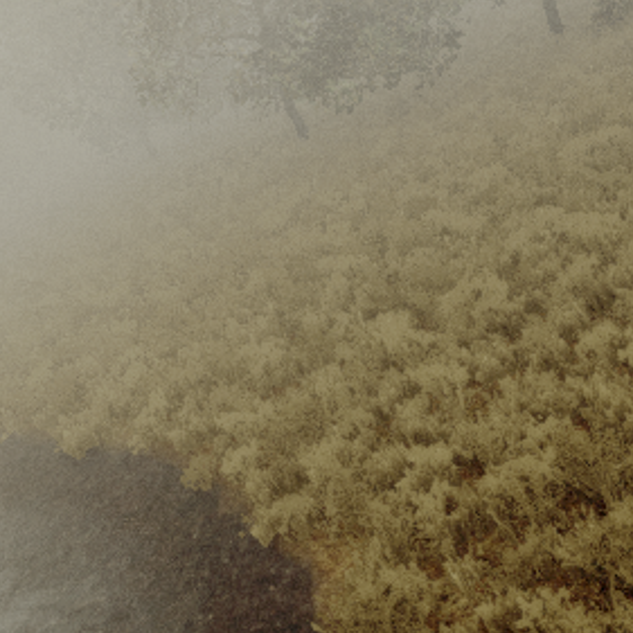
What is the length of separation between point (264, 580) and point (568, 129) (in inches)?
398

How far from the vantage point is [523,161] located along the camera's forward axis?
12701 mm

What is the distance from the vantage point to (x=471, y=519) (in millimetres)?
6345

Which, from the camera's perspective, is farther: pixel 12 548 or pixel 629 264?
pixel 12 548

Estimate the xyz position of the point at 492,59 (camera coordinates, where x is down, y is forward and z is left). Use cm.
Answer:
(-843, 2309, -567)

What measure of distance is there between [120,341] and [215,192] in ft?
35.2

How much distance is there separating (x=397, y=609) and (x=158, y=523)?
3609 millimetres

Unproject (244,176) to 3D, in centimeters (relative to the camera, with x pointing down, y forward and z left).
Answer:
(-473, 2348, 244)

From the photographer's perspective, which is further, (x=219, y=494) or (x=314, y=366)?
(x=314, y=366)

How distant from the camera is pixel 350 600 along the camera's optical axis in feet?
17.2

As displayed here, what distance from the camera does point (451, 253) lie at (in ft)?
36.4

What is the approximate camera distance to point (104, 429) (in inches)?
427

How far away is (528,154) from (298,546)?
8216 mm

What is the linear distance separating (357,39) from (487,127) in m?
5.82

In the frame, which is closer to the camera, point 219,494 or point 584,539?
point 584,539

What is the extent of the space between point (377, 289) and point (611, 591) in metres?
5.56

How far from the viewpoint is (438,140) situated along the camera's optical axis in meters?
16.3

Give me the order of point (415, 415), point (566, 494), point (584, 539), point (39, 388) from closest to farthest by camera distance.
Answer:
point (584, 539), point (566, 494), point (415, 415), point (39, 388)

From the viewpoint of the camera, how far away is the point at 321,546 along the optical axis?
275 inches

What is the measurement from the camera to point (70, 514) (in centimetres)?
924

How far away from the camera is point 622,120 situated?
13452 mm

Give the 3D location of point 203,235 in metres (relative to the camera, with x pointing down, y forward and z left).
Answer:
(-2.10, 17.81, 2.86)

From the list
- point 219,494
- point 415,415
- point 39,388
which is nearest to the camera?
point 415,415
